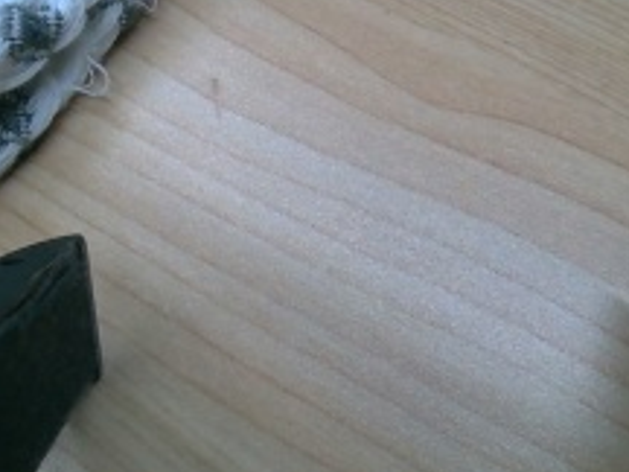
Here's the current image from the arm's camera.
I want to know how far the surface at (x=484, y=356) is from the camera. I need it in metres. It's 0.103 m away.
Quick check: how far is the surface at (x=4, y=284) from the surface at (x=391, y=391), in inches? Close to 2.3 in.
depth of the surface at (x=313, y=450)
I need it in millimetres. The depth is 97 mm.
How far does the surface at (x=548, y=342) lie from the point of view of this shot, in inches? Its depth is about 4.1 in.
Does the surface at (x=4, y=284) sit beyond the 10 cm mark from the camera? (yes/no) No
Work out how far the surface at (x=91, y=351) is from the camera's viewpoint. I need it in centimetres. The surface at (x=91, y=351) sits about 9.7 cm away.
